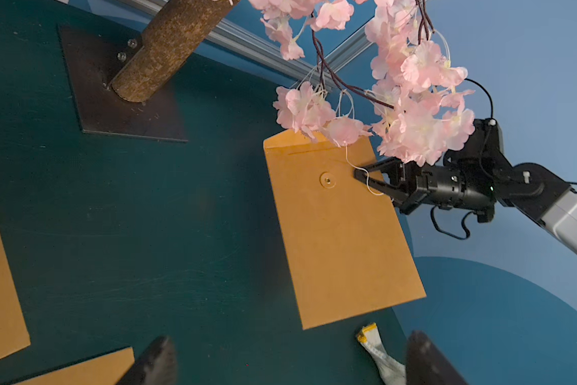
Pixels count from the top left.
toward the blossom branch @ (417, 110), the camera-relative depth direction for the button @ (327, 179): closer
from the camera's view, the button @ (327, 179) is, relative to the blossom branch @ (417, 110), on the left.
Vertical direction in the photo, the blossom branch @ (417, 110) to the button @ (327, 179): down.
